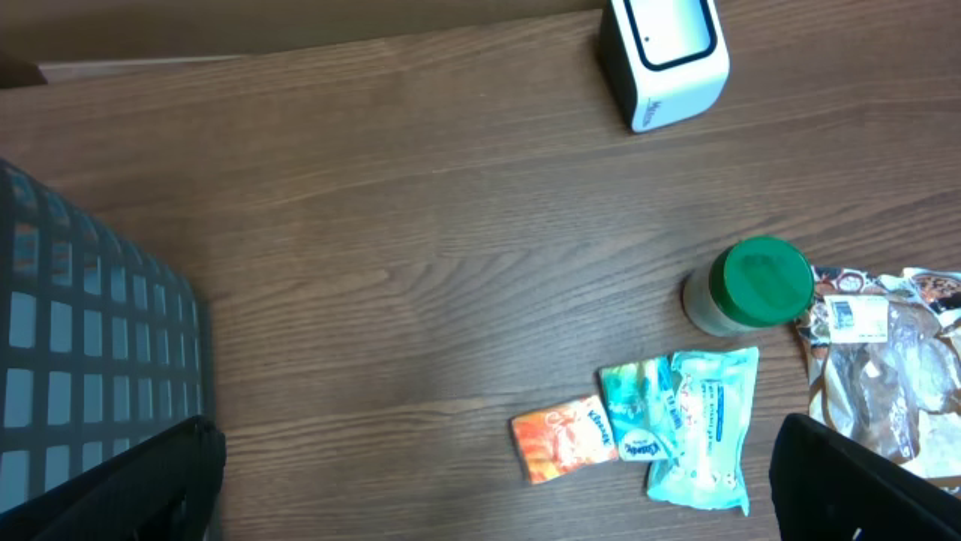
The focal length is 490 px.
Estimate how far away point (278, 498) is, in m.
0.402
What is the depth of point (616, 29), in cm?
42.7
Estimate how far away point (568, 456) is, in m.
0.376
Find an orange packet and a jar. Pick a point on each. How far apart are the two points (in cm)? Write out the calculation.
Orange packet: at (562, 433), depth ~ 38.0 cm
Jar: at (748, 292), depth ~ 35.0 cm
Offset across the image ~ 17.1 cm
Depth offset = 38.0 - 35.0 = 3.0 cm
Distance = sqrt(offset across the image**2 + depth offset**2) = sqrt(17.1**2 + 3.0**2) = 17.4 cm
